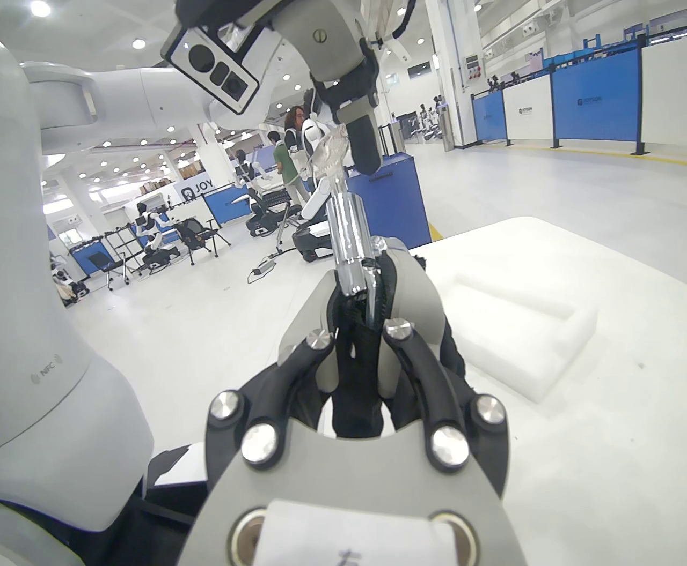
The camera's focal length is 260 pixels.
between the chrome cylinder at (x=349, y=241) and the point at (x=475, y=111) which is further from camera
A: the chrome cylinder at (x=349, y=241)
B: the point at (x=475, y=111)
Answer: B: the point at (x=475, y=111)
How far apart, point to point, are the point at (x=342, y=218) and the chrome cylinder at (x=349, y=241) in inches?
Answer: 0.5 inches
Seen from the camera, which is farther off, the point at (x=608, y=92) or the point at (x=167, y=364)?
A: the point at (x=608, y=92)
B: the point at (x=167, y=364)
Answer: A: the point at (x=608, y=92)
